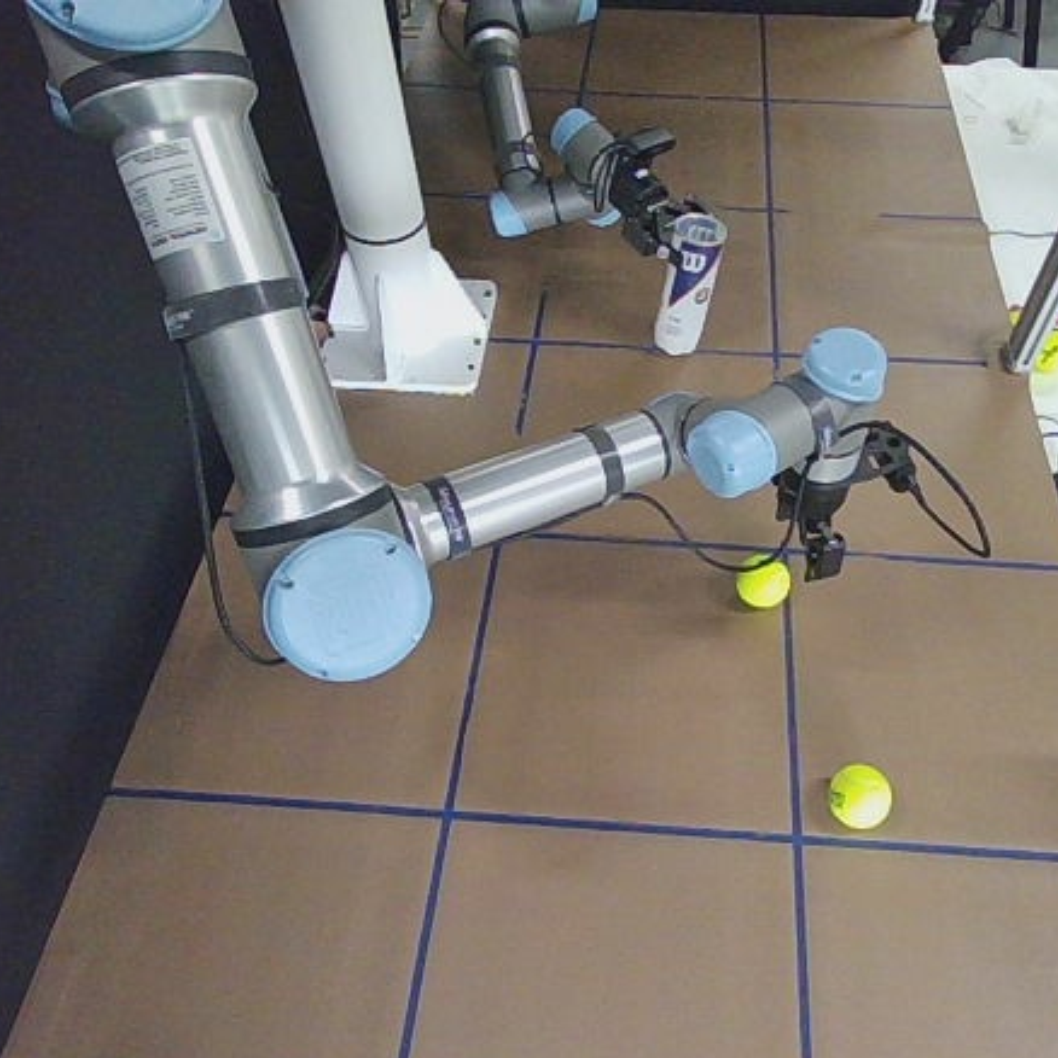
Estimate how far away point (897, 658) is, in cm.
113.8
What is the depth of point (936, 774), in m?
1.053
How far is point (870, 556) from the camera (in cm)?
123.0
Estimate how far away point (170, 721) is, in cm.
108.6
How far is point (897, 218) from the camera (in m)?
1.683
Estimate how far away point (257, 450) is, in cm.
61.2
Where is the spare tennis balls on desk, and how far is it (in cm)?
(1054, 356), 155.3 cm
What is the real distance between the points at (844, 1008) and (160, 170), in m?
0.935
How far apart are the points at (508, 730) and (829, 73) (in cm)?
169.6
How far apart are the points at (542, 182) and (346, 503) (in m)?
1.027
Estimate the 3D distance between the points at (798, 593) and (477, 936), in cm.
58.1
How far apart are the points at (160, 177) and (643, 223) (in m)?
0.877
